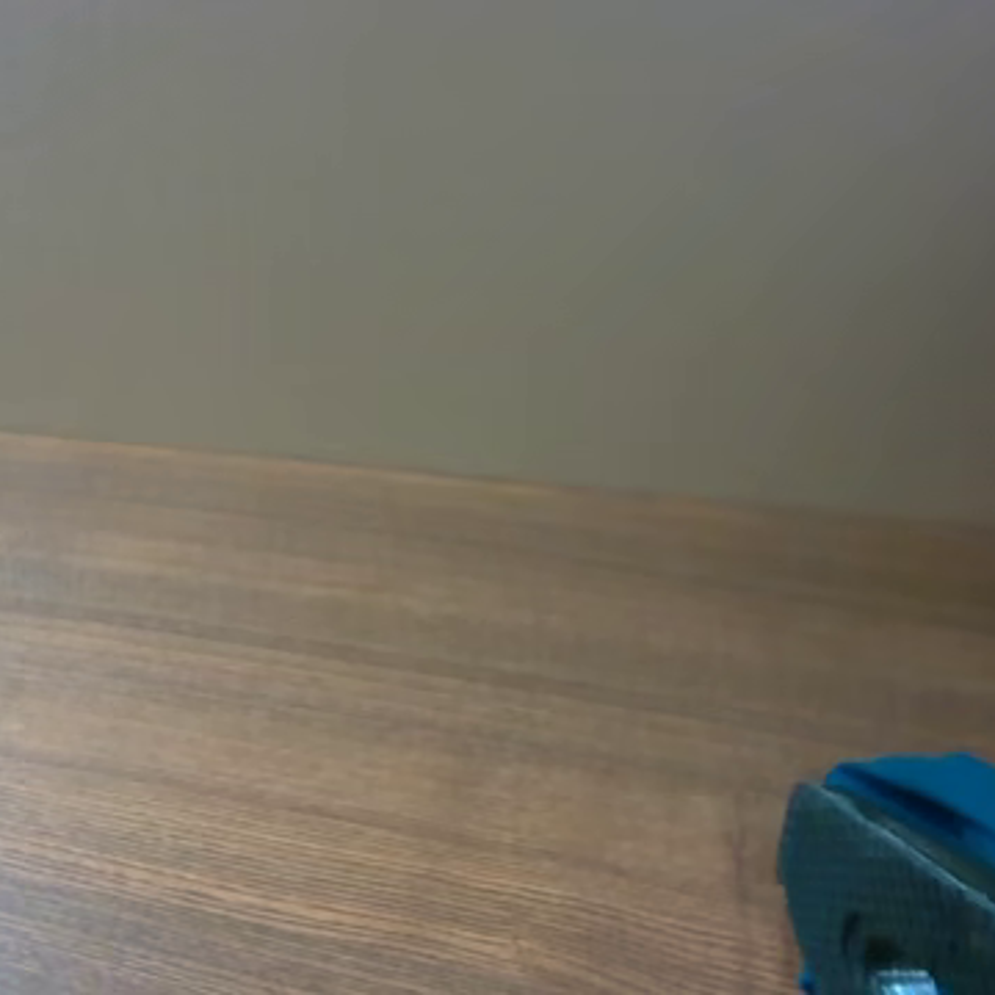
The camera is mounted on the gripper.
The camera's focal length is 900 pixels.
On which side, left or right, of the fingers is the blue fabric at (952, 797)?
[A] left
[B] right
[B] right
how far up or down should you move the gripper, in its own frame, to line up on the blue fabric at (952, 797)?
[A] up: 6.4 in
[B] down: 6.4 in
[B] down: 6.4 in
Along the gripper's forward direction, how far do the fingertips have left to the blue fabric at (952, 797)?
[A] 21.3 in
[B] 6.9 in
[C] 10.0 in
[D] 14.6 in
[B] 6.9 in
